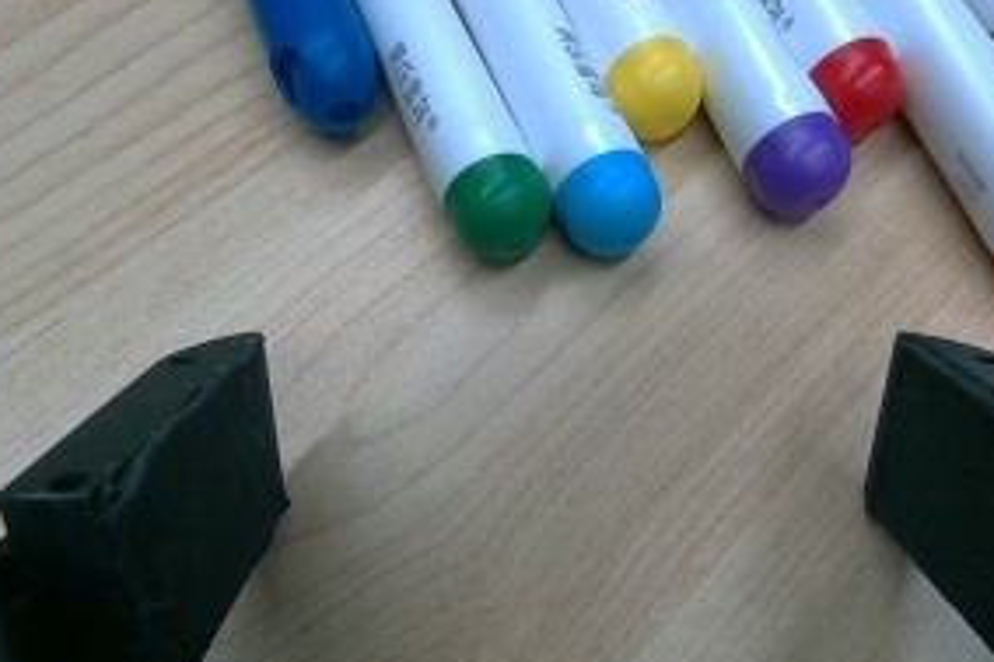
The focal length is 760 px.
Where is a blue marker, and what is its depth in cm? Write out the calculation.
Location: (309, 22)
Edge pixels: (270, 68), (370, 37)
Size in the image = √((370 - 270)² + (68 - 37)²) = 105 px
Physical size ≈ 1.6 cm
Depth = focal length × physical size / size in the image = 760 × 1.6 / 105 = 11.6 cm
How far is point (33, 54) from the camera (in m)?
0.13
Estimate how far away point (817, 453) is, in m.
0.10
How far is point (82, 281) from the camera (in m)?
0.11
